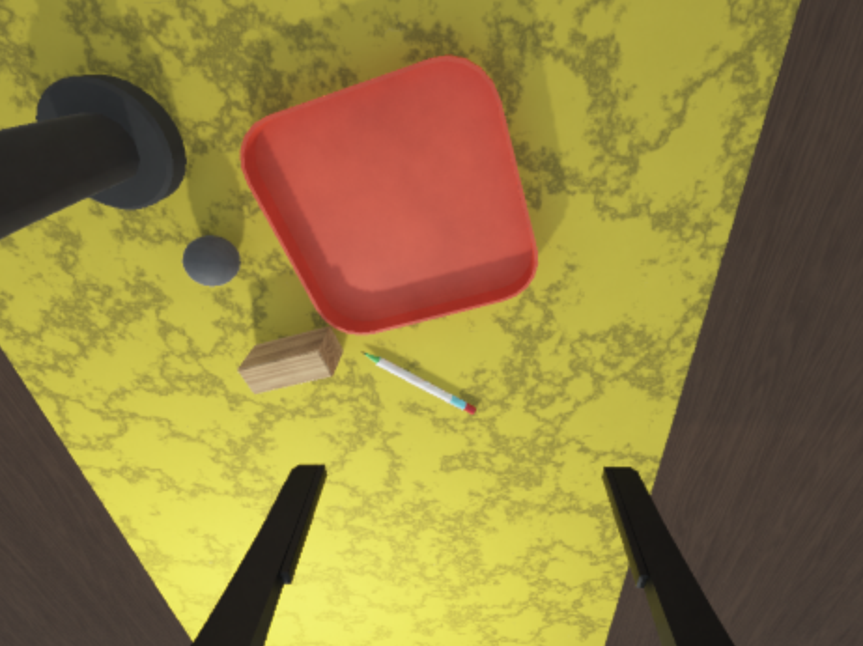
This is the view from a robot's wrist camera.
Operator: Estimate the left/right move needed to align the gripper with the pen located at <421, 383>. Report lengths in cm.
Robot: I'd say 4.2 centimetres to the left.
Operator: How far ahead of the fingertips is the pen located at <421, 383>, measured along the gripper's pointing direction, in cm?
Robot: 24.9 centimetres forward.
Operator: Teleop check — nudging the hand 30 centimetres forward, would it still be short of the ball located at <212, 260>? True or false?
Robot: false
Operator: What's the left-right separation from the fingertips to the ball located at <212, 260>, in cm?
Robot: About 18.9 centimetres to the left.
